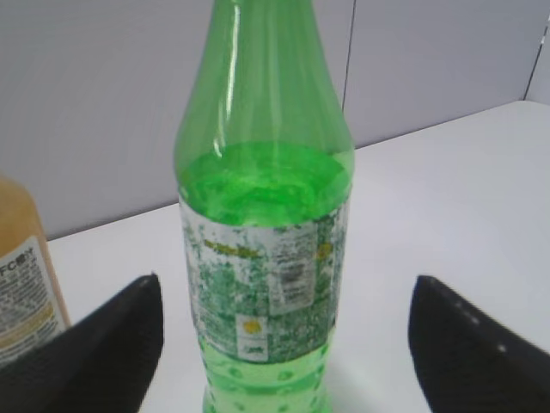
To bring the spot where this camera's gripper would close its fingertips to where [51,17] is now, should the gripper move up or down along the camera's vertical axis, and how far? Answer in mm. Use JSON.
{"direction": "up", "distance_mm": 152}

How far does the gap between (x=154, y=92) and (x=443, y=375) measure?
31.7 cm

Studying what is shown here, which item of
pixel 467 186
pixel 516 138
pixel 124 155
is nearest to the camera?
pixel 124 155

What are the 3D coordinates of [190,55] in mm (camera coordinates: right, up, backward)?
(-73, 116, -354)

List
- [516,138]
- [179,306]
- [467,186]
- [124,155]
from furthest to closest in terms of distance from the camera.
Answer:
1. [516,138]
2. [467,186]
3. [124,155]
4. [179,306]

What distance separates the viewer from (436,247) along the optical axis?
0.374m

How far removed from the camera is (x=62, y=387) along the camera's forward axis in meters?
0.068

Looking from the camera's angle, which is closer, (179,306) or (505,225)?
(179,306)

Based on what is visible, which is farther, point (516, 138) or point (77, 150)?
point (516, 138)

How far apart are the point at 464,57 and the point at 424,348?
0.565m

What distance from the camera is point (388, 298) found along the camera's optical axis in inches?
12.44

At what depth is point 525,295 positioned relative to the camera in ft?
1.083

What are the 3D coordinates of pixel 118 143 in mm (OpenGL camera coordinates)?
(-135, 43, -360)

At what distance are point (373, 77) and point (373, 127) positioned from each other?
7.0 centimetres

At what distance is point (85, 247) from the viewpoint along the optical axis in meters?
0.347

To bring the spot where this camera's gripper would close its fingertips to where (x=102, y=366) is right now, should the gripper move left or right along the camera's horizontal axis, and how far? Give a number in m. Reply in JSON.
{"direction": "left", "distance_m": 0.037}

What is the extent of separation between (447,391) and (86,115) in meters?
0.322

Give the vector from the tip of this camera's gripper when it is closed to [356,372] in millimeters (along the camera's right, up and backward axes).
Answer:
(46, -77, -140)

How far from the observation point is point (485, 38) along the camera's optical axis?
58.7cm

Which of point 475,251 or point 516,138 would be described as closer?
point 475,251

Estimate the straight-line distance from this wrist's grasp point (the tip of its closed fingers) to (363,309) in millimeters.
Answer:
201

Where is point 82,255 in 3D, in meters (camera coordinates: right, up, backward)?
(-0.155, -0.048, -0.338)

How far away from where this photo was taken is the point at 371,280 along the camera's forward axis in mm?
331

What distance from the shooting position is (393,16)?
18.29 inches

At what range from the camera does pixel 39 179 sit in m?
0.342

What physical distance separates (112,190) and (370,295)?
0.788 ft
